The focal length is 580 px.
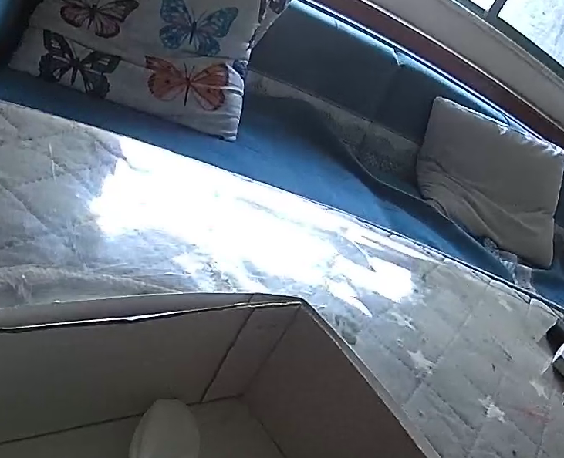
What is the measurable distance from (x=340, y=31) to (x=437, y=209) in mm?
650

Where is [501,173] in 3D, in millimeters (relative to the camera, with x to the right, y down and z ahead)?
(758, -217, 1895)

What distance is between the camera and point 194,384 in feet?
0.864

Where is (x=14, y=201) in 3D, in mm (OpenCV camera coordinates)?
(-170, -24, 341)

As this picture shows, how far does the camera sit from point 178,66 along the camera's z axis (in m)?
1.421

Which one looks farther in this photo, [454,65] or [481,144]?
[454,65]

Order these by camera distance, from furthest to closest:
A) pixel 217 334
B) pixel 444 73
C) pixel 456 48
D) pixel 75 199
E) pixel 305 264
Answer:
pixel 456 48 → pixel 444 73 → pixel 305 264 → pixel 75 199 → pixel 217 334

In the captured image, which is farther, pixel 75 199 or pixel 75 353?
pixel 75 199

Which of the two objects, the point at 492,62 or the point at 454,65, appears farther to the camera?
the point at 492,62

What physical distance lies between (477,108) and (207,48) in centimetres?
102.7

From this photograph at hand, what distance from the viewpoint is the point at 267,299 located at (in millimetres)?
262

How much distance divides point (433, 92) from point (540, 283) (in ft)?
2.402

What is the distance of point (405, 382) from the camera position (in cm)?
38.1

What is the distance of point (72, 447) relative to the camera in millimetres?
221

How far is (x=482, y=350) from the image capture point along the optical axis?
0.480m

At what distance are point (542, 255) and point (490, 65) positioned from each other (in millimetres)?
1124

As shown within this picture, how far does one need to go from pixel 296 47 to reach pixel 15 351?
1.679 metres

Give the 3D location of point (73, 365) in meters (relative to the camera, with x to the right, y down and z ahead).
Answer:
(-0.079, 0.050, 0.203)

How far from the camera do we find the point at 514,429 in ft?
1.328

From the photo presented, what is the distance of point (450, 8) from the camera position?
2.441m

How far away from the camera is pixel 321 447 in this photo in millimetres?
261

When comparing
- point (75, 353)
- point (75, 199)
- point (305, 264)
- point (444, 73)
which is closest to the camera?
point (75, 353)

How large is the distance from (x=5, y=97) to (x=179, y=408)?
1.103m
